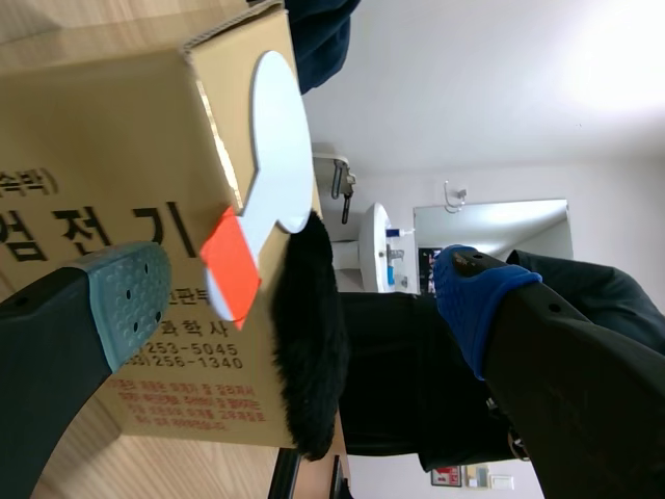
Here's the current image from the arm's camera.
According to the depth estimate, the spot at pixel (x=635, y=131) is 2.0 m from the camera.
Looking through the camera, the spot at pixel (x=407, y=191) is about 2.7 m away.
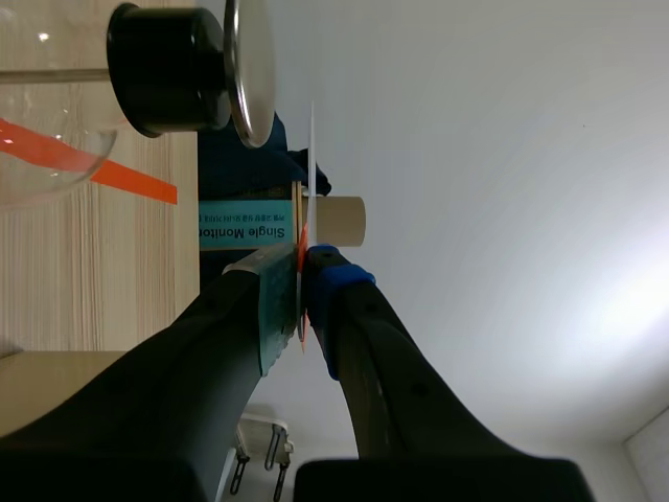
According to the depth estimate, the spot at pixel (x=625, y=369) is 1.8 m from the camera.
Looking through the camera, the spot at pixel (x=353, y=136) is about 1.0 m away.
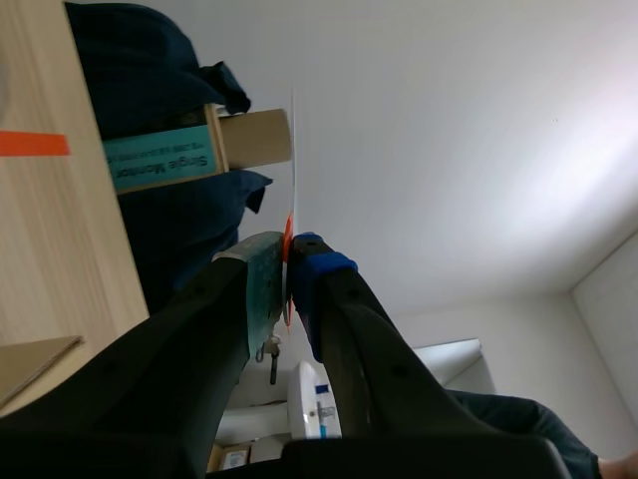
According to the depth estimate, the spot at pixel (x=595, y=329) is 2.4 m from the camera.
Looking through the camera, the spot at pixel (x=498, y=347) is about 2.5 m away.
